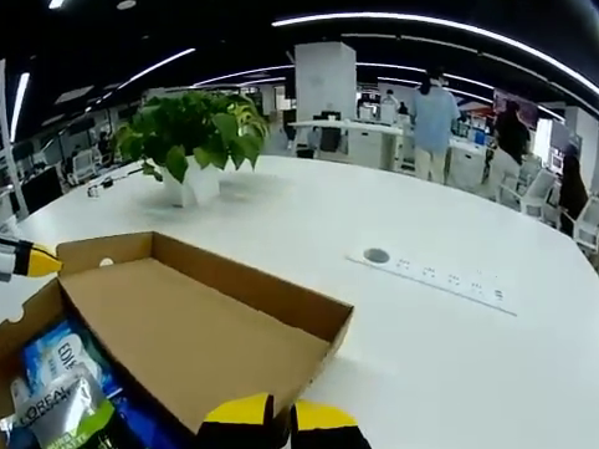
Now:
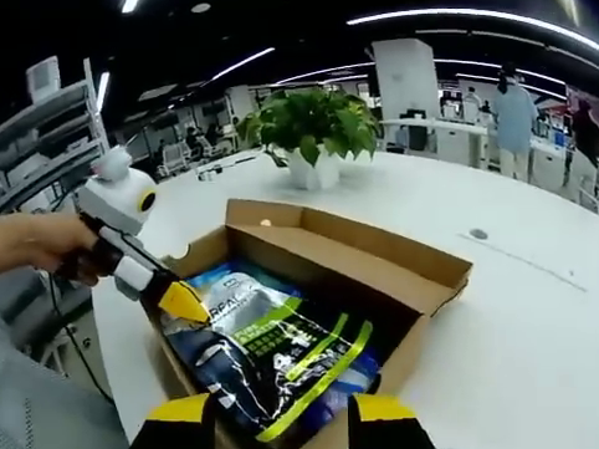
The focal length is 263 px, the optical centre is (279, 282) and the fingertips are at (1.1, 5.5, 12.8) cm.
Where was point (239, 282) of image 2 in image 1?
[70, 353]
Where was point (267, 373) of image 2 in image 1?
out of view
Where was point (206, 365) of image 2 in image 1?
out of view
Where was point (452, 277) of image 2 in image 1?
[329, 328]
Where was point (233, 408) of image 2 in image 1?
out of view
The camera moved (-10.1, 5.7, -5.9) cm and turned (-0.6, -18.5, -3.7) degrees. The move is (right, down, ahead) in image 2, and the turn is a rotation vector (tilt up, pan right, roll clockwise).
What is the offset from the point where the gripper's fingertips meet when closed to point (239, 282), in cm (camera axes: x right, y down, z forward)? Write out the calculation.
In image 1: (70, 353)
Lens distortion: too large to triangulate
Depth ≈ 31.7 cm
Right of the camera = (x − centre x) × depth / focal length = (239 − 279) × 31.7 / 263 = -4.8 cm
Down from the camera = (y − centre y) × depth / focal length = (282 − 282) × 31.7 / 263 = 0.0 cm
From the fingertips = (right, down, depth) − fingertips = (-4.8, 0.0, 31.7) − (1.1, 5.5, 12.8) = (-5.9, -5.5, 18.9) cm
Would closing now pinch that exact spot? no
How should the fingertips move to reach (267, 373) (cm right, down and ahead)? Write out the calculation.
In image 1: out of view, so can't triangulate
Depth ≈ 18.0 cm
Right of the camera ≈ -0.9 cm
Down from the camera ≈ 6.5 cm
From the fingertips = (right, down, depth) − fingertips = (-0.9, 6.5, 18.0) − (1.1, 5.5, 12.8) = (-2.0, 1.0, 5.2) cm
Would closing now pinch that exact spot? no
